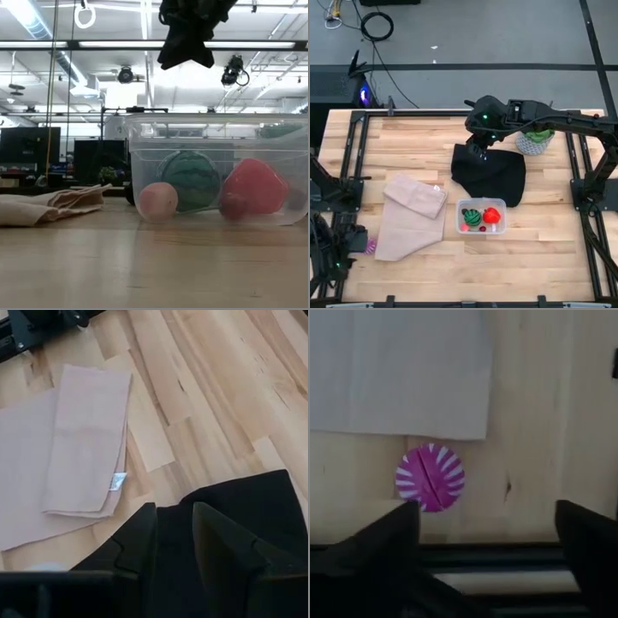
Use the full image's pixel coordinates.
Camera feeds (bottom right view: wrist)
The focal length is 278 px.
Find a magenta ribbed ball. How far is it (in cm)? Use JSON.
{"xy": [430, 477], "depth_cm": 20.6}
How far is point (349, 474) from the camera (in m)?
0.24
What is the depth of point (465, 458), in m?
0.24
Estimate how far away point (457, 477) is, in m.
0.21
